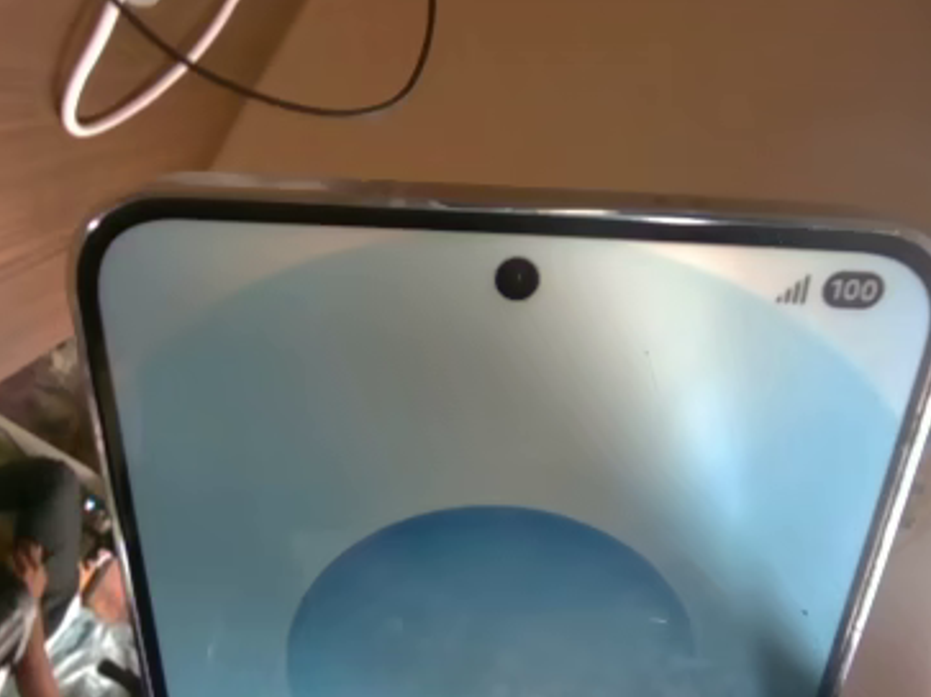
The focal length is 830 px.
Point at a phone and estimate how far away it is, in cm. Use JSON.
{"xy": [511, 426], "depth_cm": 7.5}
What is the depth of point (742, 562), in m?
0.081
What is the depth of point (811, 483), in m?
0.077
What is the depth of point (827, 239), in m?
0.068
